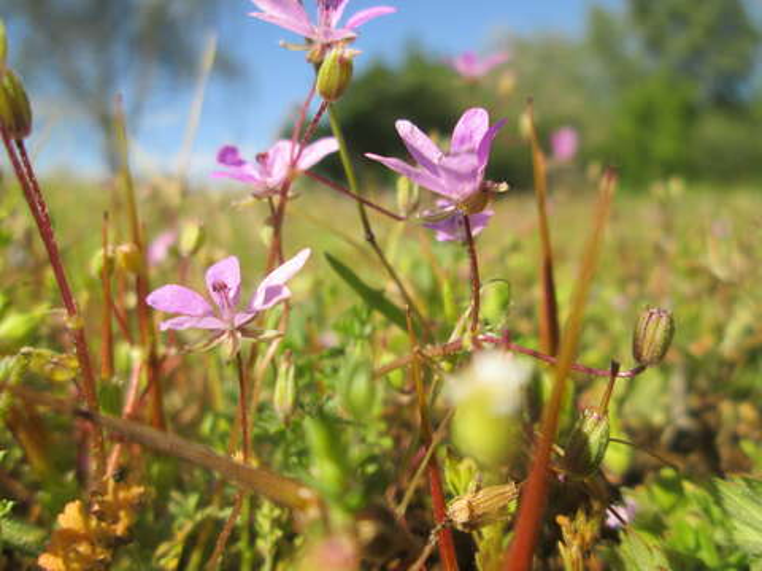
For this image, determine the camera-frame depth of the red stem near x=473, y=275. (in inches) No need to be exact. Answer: approx. 3in
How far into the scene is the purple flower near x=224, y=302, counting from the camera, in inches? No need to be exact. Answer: approx. 3in
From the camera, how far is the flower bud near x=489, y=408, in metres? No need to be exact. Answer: approx. 0.05m
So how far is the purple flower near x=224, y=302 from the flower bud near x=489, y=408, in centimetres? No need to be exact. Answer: approx. 3cm
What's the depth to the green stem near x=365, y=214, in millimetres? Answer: approx. 88mm
